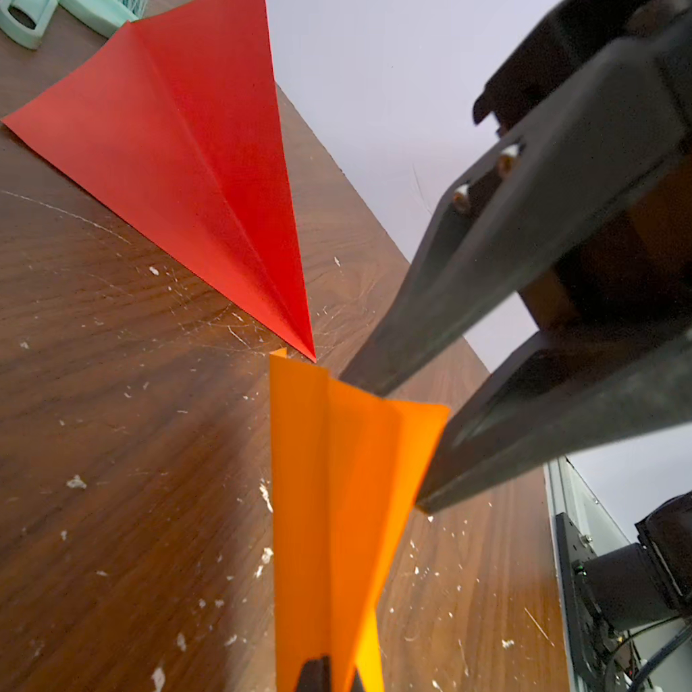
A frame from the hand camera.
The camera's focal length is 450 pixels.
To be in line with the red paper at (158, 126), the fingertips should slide 10.7 centimeters left.
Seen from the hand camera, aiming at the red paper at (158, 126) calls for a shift up.
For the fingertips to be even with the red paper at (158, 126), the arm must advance 27.6 centimeters.
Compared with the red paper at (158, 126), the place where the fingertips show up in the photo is lower.
